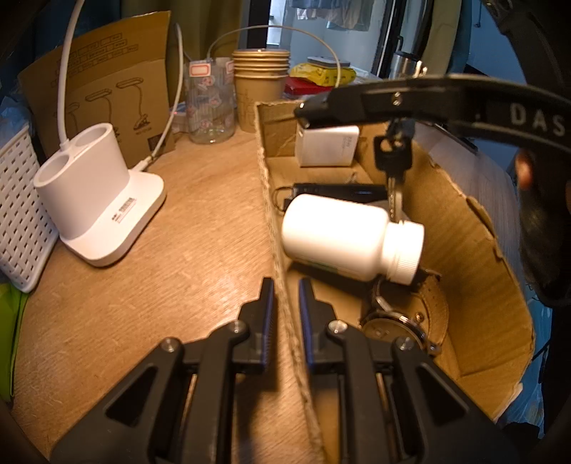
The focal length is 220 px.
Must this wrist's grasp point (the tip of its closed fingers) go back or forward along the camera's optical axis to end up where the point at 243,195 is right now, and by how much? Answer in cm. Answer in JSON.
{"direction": "forward", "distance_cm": 5.8}

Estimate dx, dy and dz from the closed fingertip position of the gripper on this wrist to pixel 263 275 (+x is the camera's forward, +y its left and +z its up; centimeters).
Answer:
(1.1, 1.2, 0.5)

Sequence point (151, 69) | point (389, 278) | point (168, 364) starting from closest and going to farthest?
point (168, 364)
point (389, 278)
point (151, 69)

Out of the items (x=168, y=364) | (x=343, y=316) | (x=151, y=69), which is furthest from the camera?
(x=151, y=69)

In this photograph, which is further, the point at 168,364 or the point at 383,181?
the point at 383,181

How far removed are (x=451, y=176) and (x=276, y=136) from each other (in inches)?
11.26

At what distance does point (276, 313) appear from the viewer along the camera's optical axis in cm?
12.4

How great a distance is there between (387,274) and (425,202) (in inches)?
3.24

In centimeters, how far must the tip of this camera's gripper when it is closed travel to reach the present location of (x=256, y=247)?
3.9

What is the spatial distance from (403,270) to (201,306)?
0.382 feet

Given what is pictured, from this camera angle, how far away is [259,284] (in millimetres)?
137

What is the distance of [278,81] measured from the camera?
219 millimetres

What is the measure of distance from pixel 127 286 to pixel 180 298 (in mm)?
44

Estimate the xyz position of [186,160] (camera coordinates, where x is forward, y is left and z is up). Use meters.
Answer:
(0.221, 0.109, 0.079)

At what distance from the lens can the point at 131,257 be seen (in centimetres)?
13.7

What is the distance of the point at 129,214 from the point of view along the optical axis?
5.80 inches

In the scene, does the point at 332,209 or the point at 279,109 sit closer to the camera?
the point at 332,209

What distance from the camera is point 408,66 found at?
395mm

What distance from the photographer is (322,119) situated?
0.365ft

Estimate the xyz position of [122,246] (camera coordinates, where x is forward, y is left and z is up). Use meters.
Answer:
(0.131, 0.119, -0.012)

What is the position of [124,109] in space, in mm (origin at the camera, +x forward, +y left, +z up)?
(157, 164, 126)

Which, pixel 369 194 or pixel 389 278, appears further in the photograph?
pixel 369 194

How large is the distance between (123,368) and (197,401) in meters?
0.092

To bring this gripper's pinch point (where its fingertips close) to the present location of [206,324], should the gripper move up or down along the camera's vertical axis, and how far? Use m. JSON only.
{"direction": "down", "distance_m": 0.021}

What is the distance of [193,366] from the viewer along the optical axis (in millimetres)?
63

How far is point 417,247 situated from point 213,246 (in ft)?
0.427

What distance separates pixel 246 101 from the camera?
0.772ft
